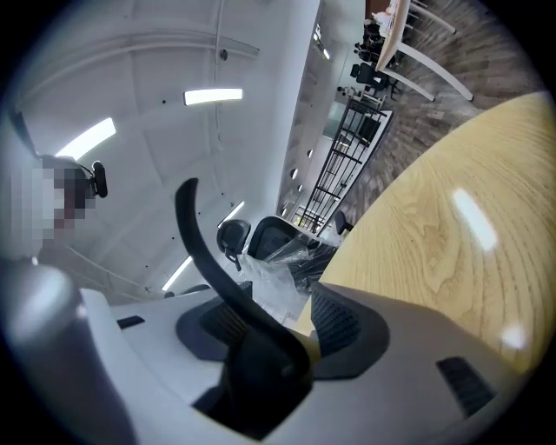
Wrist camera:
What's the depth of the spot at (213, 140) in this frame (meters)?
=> Roughly 3.08 meters.
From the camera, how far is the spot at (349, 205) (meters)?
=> Roughly 3.13 meters.
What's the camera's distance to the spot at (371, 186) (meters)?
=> Roughly 2.20 meters.
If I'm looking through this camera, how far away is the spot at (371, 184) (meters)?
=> Roughly 2.21 meters.
